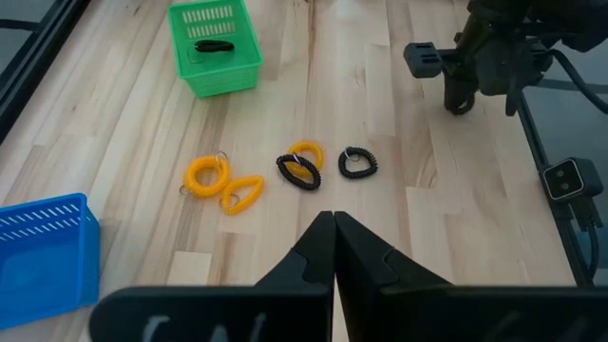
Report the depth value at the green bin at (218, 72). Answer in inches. 16.0
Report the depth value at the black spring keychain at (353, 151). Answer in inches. 16.5
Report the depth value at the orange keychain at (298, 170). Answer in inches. 15.7
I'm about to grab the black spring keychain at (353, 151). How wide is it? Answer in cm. 5.2
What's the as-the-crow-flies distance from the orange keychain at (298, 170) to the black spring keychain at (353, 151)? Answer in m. 0.081
